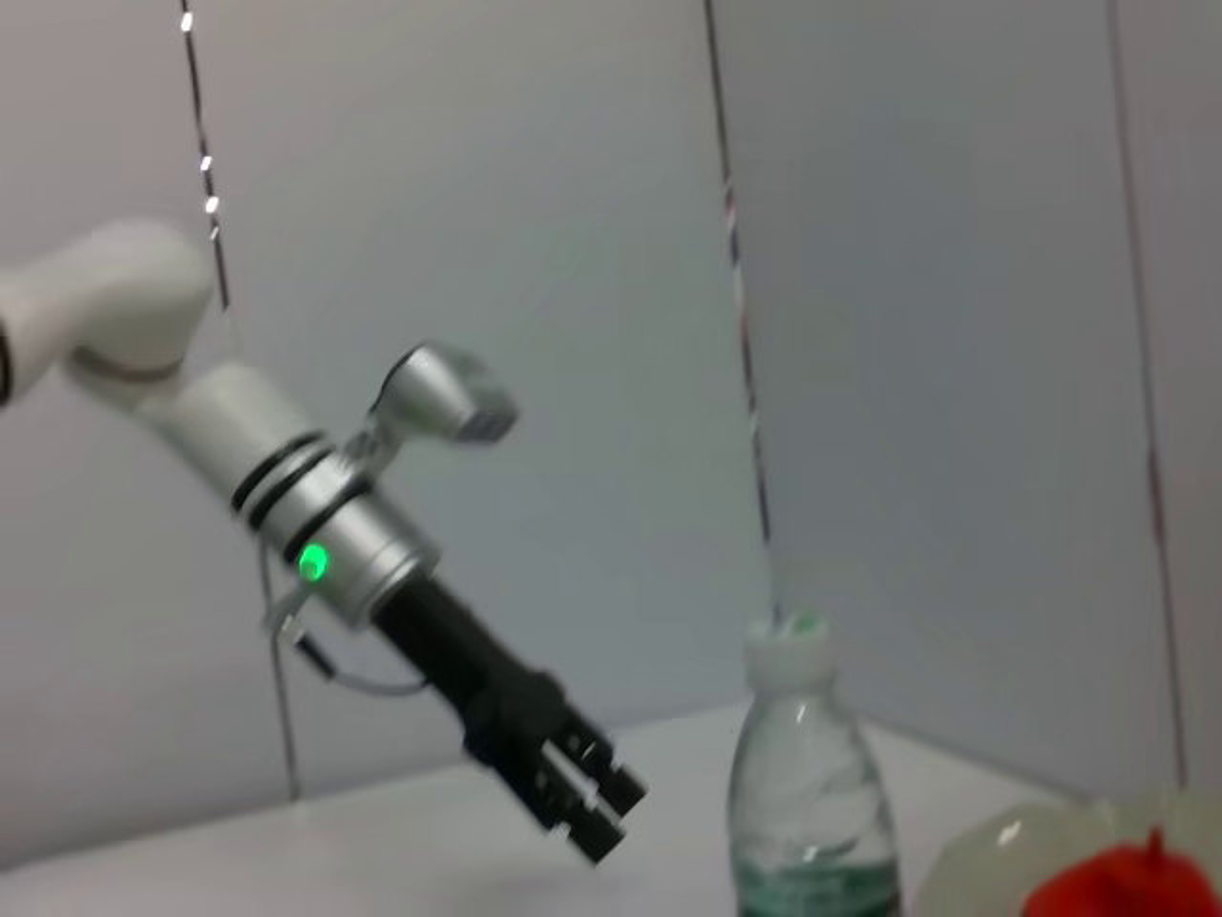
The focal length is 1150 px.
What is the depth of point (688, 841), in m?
0.69
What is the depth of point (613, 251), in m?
0.92
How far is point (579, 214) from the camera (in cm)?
91.2
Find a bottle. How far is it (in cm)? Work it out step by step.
Location: (812, 839)
Edge pixels: (733, 775), (875, 764)
Size in pixels = √((875 − 733)² + (775 − 764)²) = 142 px
Physical size ≈ 5.1 cm
Depth = focal length × physical size / size in pixels = 1150 × 5.1 / 142 = 41.3 cm
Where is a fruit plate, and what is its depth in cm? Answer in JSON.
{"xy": [995, 864], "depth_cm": 50.4}
